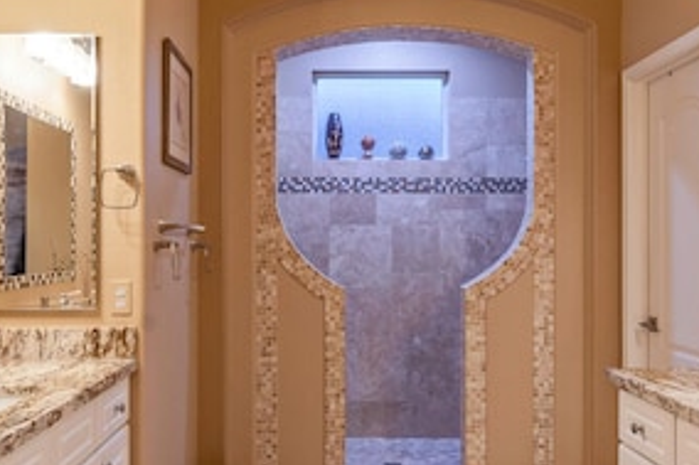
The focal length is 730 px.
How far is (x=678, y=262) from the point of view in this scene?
129 inches

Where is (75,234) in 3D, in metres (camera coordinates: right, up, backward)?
(-0.94, -0.01, -2.41)

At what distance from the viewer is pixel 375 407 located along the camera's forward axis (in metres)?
4.99

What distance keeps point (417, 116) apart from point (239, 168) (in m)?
2.05

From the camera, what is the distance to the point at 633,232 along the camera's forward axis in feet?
11.8

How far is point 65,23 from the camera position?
2419 millimetres

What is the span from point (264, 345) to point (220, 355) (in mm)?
223

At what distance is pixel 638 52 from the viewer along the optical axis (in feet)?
11.5

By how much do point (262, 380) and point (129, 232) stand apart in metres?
1.40

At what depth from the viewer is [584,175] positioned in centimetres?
373

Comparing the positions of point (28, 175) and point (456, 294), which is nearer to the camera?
point (28, 175)

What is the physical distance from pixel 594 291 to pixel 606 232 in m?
0.29

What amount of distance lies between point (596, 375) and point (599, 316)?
0.29 metres

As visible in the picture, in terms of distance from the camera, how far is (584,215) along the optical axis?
3.74 m

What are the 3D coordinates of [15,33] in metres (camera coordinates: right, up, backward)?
(-1.14, 0.68, -2.41)

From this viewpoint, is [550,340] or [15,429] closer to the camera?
[15,429]

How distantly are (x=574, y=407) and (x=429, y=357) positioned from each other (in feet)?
4.75

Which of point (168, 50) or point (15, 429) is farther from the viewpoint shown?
point (168, 50)

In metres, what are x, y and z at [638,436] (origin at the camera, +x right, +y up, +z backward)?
(0.81, -0.58, -2.14)

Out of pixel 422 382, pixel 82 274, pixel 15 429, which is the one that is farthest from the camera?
pixel 422 382

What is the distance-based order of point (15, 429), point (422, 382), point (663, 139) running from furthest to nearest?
1. point (422, 382)
2. point (663, 139)
3. point (15, 429)

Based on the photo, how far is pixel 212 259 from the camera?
3520 millimetres

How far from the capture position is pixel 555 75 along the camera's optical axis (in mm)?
3753
